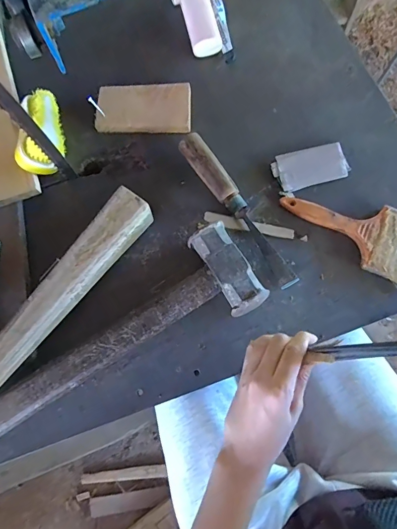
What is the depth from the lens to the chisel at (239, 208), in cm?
47.5
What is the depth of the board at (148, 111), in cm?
53.1
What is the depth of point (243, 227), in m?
0.481
